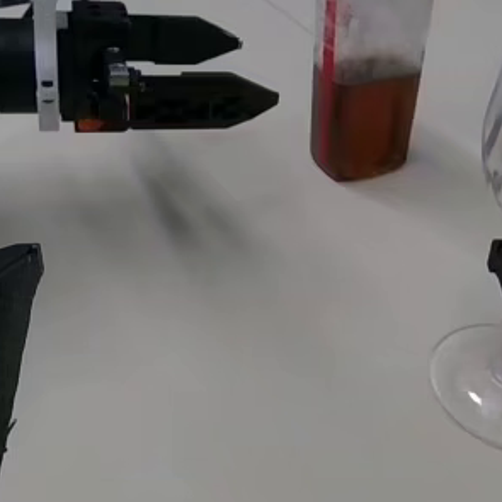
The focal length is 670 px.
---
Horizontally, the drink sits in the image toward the right.
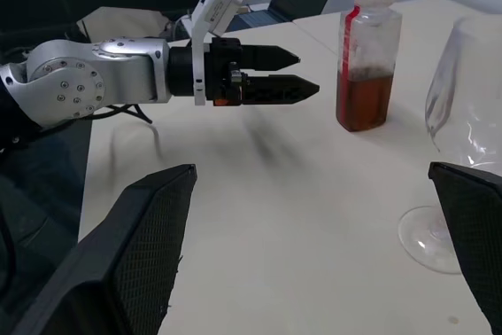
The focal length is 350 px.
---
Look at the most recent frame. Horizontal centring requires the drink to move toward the left.
